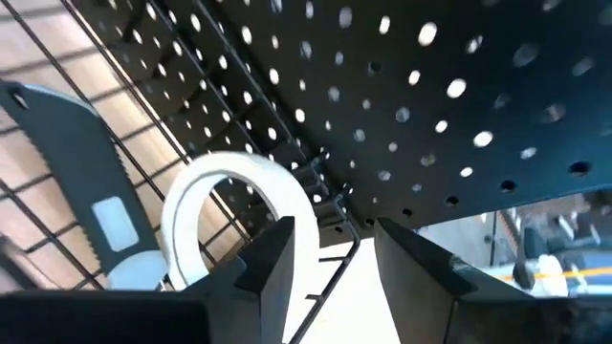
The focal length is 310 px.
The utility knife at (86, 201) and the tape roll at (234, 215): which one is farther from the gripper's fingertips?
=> The tape roll
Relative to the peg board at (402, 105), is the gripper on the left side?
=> Yes
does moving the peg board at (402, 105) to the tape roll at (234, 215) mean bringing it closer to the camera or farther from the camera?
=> Farther
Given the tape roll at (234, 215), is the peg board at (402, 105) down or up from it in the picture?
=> Up
